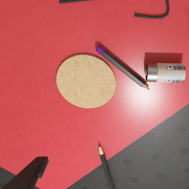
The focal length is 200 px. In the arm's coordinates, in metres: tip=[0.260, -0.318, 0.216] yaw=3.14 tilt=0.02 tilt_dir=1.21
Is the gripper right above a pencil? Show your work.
Pencil: pixel (121, 67)
Spot straight below the gripper: (125, 63)
Gap right in the image ≈ -0.005 m
Gap up in the image ≈ -0.002 m
Image right, in the arm's axes = (cos(yaw), sin(yaw)) = (cos(3.14), sin(3.14)) = (-1.000, 0.002)
Image up, in the arm's axes = (-sin(yaw), cos(yaw)) = (-0.002, -1.000)
Move = gap right × image right + gap up × image up = -0.005 × (-1.000, 0.002) + (-0.002) × (-0.002, -1.000) = (0.005, 0.002) m
New position = tip + move = (0.260, -0.318) + (0.005, 0.002) = (0.265, -0.316) m
Length of the move = √(0.005² + 0.002²) = 0.005 m
Lined up (within 0.02 m)? 0.005 < 0.02, so yes
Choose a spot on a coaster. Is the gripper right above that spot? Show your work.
Coaster: pixel (85, 81)
Spot straight below the gripper: (125, 63)
Gap right in the image ≈ -0.057 m
Gap up in the image ≈ -0.025 m
Image right, in the arm's axes = (cos(yaw), sin(yaw)) = (cos(3.14), sin(3.14)) = (-1.000, 0.002)
Image up, in the arm's axes = (-sin(yaw), cos(yaw)) = (-0.002, -1.000)
Move = gap right × image right + gap up × image up = -0.057 × (-1.000, 0.002) + (-0.025) × (-0.002, -1.000) = (0.057, 0.025) m
New position = tip + move = (0.260, -0.318) + (0.057, 0.025) = (0.317, -0.293) m
Length of the move = √(0.057² + 0.025²) = 0.062 m
Lined up (within 0.02 m)? 0.062 ≥ 0.02, so no
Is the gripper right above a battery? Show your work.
Battery: pixel (165, 72)
Spot straight below the gripper: (125, 63)
Gap right in the image ≈ 0.053 m
Gap up in the image ≈ -0.004 m
Image right, in the arm's axes = (cos(yaw), sin(yaw)) = (cos(3.14), sin(3.14)) = (-1.000, 0.002)
Image up, in the arm's axes = (-sin(yaw), cos(yaw)) = (-0.002, -1.000)
Move = gap right × image right + gap up × image up = 0.053 × (-1.000, 0.002) + (-0.004) × (-0.002, -1.000) = (-0.053, 0.004) m
New position = tip + move = (0.260, -0.318) + (-0.053, 0.004) = (0.207, -0.314) m
Length of the move = √((-0.053)² + 0.004²) = 0.053 m
Lined up (within 0.02 m)? 0.053 ≥ 0.02, so no
